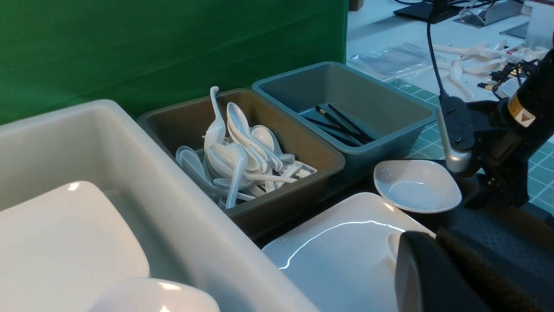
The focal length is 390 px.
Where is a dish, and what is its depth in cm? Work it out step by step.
Position in the image: (416, 184)
Opposite edges: (375, 186), (457, 186)
Size in the image = 457 − 375 = 82 px
Physical size ≈ 12.8 cm
Depth = focal length × physical size / size in the image = 390 × 12.8 / 82 = 60.9 cm
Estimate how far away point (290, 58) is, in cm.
82.2
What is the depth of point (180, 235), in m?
0.471
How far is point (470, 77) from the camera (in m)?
1.033
